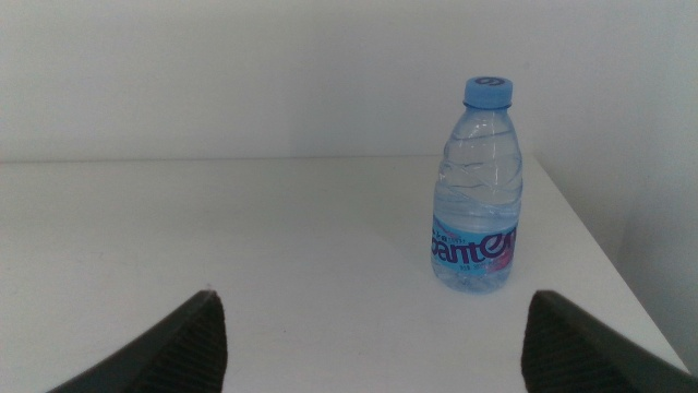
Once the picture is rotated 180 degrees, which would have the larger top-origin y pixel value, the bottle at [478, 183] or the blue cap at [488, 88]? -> the blue cap
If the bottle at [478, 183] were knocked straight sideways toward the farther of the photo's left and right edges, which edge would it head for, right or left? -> left
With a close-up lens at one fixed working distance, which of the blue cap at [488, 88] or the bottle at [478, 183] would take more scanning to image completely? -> the bottle
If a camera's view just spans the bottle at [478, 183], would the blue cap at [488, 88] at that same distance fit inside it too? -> yes
